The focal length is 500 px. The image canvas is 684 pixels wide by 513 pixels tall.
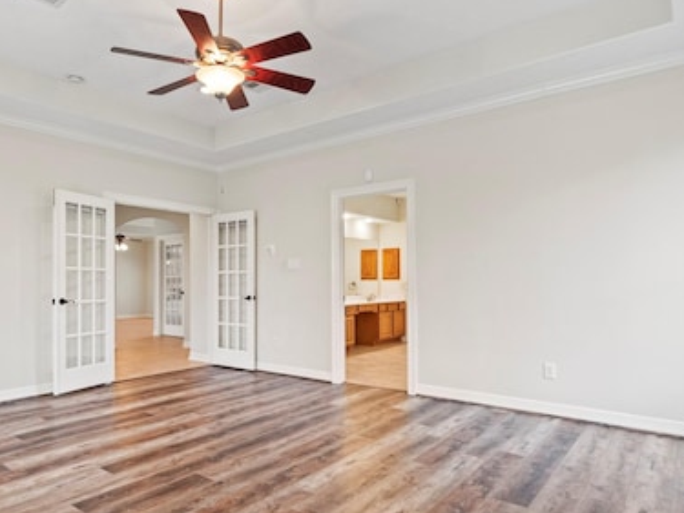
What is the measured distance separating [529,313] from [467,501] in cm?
222

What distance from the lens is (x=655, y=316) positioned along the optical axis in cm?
412

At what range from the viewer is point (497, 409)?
15.3 ft

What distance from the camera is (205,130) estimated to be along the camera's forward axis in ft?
19.7

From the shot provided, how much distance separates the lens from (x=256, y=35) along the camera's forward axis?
3864 millimetres

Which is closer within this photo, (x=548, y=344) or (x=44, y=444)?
(x=44, y=444)

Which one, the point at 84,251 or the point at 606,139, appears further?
the point at 84,251

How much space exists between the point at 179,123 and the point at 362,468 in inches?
170

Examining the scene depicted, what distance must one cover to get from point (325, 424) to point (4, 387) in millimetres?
3123

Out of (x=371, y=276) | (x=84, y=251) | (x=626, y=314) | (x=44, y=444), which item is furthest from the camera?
(x=371, y=276)

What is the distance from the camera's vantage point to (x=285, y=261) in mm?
6196

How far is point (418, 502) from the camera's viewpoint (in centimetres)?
270

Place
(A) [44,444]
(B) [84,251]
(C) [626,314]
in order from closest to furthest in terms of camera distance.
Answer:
(A) [44,444] < (C) [626,314] < (B) [84,251]

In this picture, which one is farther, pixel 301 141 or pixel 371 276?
pixel 371 276

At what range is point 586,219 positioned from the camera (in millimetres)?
4385

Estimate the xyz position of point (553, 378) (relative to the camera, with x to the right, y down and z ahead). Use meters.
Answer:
(1.73, 1.03, 4.50)

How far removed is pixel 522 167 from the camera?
15.4 ft

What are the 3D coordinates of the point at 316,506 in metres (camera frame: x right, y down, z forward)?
(-0.15, 1.29, 2.59)

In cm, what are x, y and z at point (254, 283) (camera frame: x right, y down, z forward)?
(-117, 36, 645)

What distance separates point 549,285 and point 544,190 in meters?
0.81

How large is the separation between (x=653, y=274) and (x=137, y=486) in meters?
3.91

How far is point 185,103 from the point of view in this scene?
523cm

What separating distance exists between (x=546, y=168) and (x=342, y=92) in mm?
1985
